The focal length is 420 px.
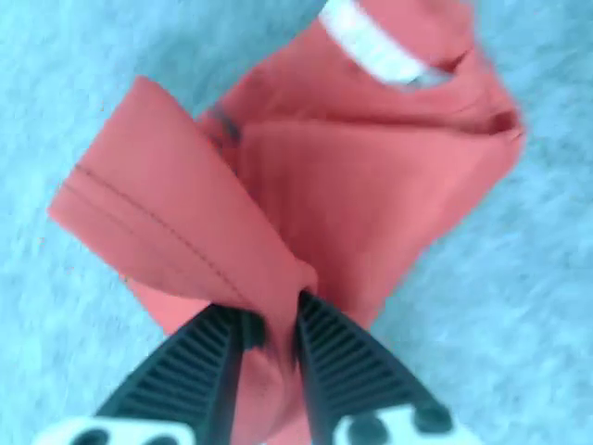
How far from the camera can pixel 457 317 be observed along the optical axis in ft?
0.657

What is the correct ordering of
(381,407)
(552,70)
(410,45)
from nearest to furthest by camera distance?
(381,407)
(410,45)
(552,70)

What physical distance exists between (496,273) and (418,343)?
0.049 metres

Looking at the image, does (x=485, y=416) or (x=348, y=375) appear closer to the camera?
(x=348, y=375)

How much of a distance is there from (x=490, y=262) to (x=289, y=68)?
0.126m

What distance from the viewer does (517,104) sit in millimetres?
185

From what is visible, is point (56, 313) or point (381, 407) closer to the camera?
point (381, 407)

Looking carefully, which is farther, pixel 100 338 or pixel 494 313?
pixel 100 338

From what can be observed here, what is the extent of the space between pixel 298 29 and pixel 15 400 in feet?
0.816

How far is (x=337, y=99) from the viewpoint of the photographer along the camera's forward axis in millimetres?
169

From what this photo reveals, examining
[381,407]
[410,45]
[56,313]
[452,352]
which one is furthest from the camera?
[56,313]

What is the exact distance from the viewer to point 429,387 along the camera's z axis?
0.207 meters

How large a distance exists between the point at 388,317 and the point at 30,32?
225 millimetres

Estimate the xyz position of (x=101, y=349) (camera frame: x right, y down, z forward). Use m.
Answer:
(-0.103, 0.067, 0.223)

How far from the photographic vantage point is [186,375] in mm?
91

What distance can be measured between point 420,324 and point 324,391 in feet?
0.416

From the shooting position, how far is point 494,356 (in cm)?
20.1

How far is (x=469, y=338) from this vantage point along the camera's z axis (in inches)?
7.91

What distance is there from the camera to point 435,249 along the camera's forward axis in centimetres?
19.7

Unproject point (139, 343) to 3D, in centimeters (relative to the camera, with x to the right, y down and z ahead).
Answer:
(-8.2, 6.3, 22.0)

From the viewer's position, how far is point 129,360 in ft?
0.728

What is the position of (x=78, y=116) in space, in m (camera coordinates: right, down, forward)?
(-0.108, -0.053, 0.208)
